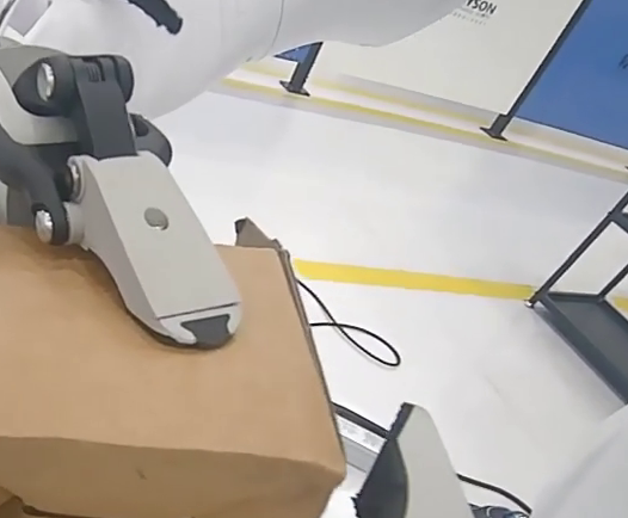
Q: Please tell me the depth of the carton @ <115, 432> as seen from the camera.
A: 9 cm
Q: closer to camera: the spot at <531, 88> or the spot at <621, 204>?
A: The spot at <621, 204>
Q: How far from the camera would you say the spot at <565, 6> is?
A: 384 cm
Q: Is the spot at <515, 252> or is the spot at <294, 363> the farther one from the camera?
A: The spot at <515, 252>
Q: Along the viewing direction, how far away is the spot at <374, 505>?
A: 11 cm
Q: What depth would a depth sensor at the camera report for the spot at <626, 474>?
A: 40 cm
Q: Distance between the carton @ <115, 432> and the spot at <515, 252> please
A: 279 cm
